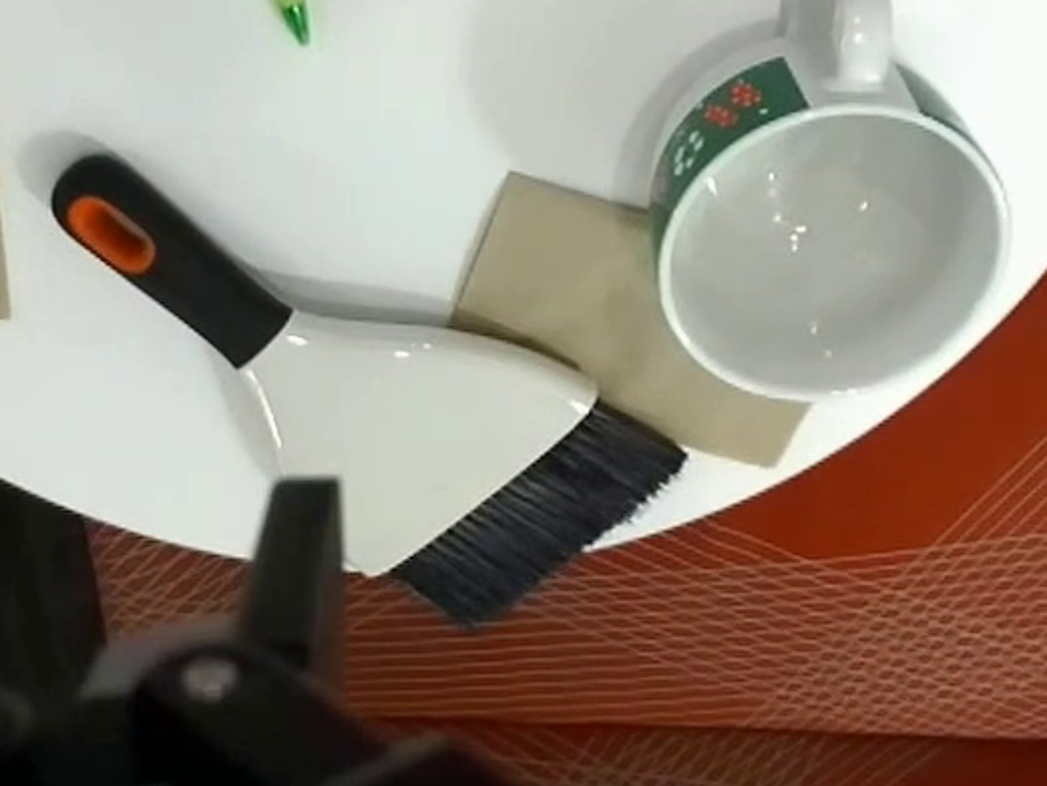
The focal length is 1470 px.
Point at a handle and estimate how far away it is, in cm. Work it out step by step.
Position in the image: (119, 218)
Edges: (64, 171), (267, 342)
Span in the image = √((267 − 64)² + (342 − 171)²) = 265 px
Actual span ≈ 10.0 cm
Distance from the camera = focal length × actual span / span in the image = 1470 × 10.0 / 265 = 55.5 cm
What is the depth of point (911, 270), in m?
0.551
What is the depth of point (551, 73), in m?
0.552
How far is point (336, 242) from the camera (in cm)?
59.5
